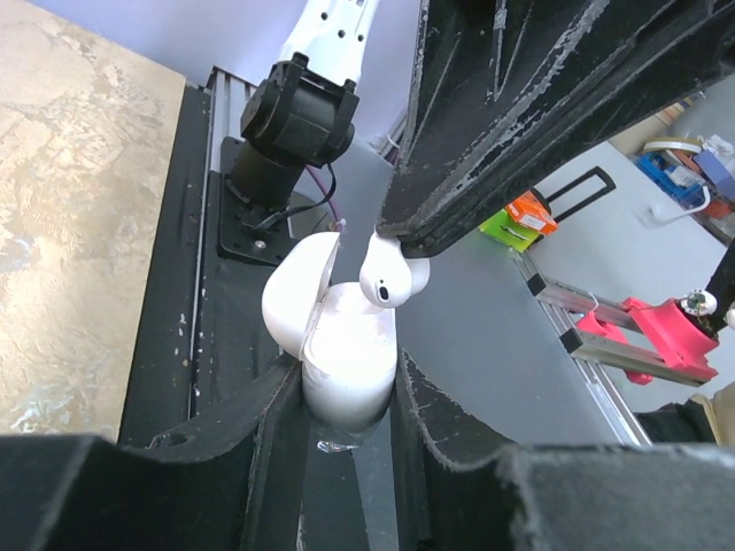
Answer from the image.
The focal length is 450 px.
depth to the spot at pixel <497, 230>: 771 mm
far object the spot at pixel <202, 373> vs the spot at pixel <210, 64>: the spot at pixel <210, 64>
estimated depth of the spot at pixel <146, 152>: 435 mm
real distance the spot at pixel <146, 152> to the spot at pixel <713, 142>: 2647 mm
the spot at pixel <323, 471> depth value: 297 mm
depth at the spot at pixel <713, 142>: 2192 mm
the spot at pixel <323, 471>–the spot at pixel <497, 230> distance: 574 mm
